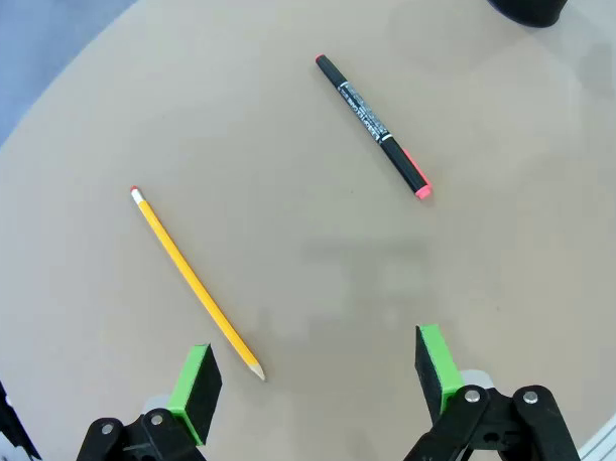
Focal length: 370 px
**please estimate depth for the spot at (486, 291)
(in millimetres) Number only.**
229

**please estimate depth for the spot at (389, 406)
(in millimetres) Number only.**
230

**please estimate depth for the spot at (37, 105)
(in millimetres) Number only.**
323

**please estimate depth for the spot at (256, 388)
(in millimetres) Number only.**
246

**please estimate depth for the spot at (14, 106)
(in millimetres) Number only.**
336

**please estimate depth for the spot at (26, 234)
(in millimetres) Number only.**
301

